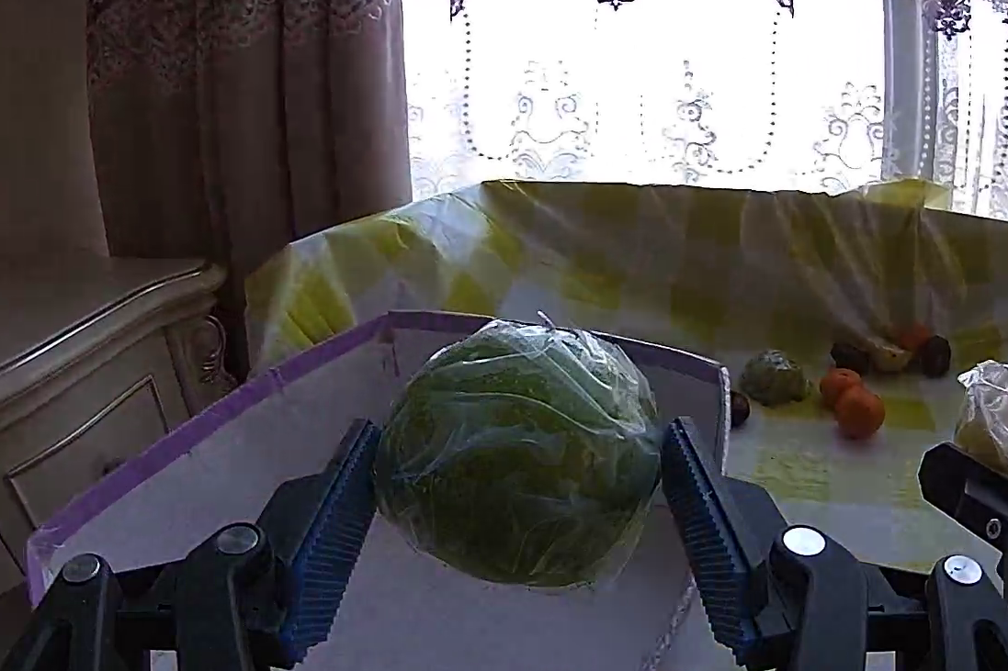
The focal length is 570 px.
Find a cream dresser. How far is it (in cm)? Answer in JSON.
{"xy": [118, 337], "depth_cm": 44.3}
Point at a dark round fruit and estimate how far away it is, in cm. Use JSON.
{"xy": [934, 358], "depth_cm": 47.7}
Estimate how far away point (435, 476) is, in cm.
9.5
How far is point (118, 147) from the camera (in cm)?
69.7
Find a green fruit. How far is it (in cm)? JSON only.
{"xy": [515, 457], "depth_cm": 9.3}
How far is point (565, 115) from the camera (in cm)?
66.6
